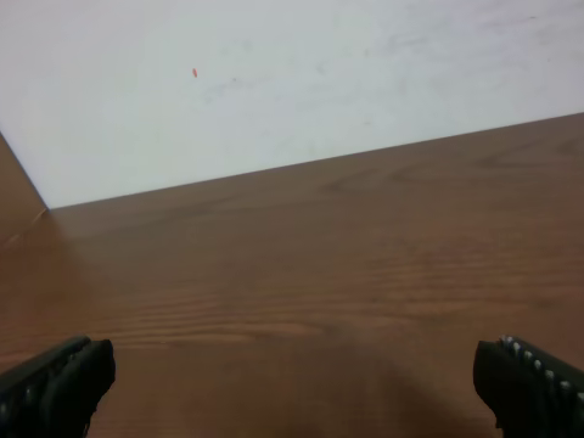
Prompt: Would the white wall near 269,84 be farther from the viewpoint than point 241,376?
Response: Yep.

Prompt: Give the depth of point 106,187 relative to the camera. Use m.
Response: 0.695 m.

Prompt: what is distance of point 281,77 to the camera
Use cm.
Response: 57.1 cm.

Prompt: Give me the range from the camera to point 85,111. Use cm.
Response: 62.8 cm.

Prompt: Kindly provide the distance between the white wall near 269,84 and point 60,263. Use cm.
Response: 38.6 cm.

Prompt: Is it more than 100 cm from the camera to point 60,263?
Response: Nope.

